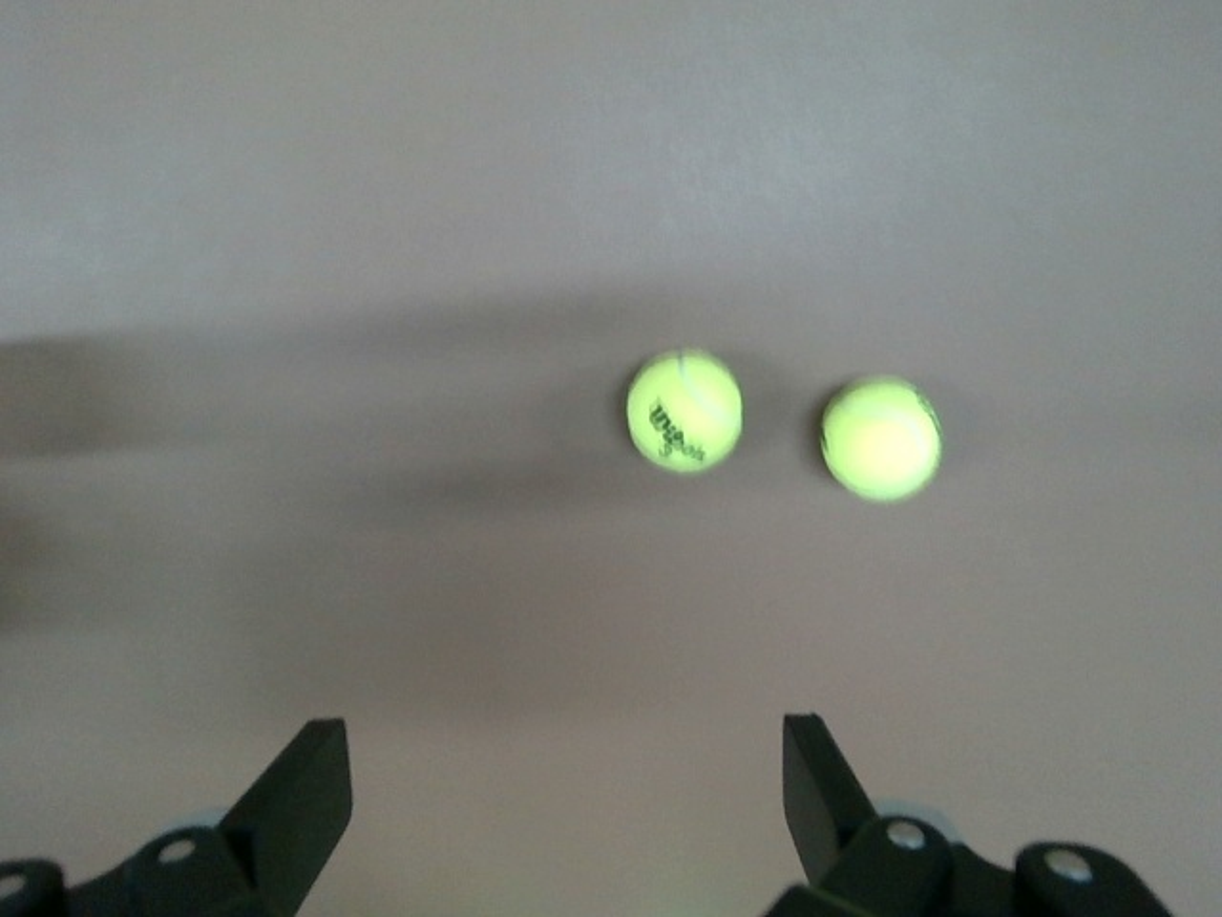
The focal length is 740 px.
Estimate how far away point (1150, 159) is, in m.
0.41
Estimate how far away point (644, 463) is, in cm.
48.0
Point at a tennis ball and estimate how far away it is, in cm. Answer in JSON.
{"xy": [684, 400], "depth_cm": 40.7}
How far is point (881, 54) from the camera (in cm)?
40.4
